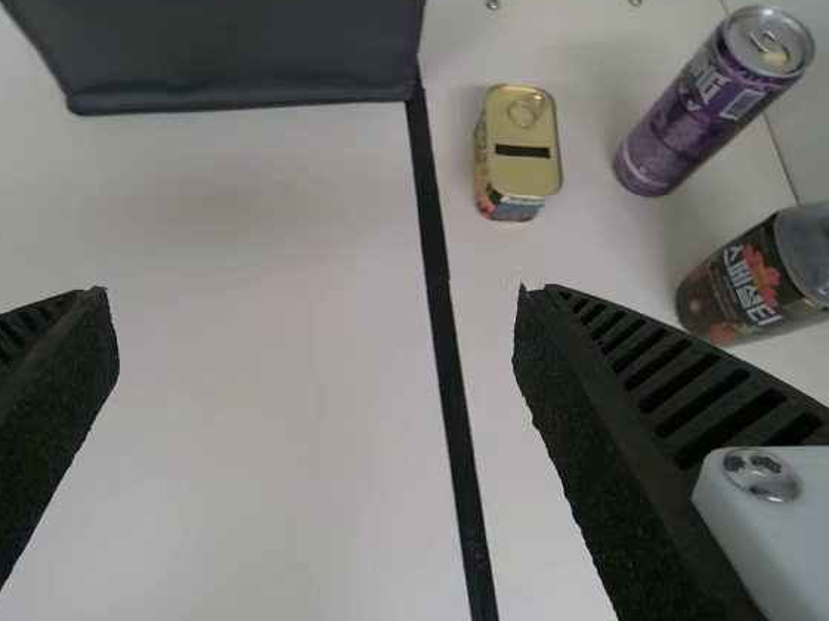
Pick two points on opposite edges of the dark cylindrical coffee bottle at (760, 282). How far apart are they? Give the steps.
Actual size: about 6.7 cm
Edge pixels: (744, 233), (777, 332)
Apparent size = sqrt((777 - 744)^2 + (332 - 233)^2) = 104 px
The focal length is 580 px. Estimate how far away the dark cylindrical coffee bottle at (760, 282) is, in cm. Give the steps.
Distance = focal length * actual size / apparent size = 580 * 6.7 / 104 = 37.4 cm
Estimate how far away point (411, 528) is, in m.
0.383
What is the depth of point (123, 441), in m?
0.397
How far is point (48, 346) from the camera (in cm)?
9.2
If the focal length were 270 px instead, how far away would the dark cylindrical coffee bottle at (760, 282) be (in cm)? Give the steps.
Distance = focal length * actual size / apparent size = 270 * 6.7 / 104 = 17.4 cm
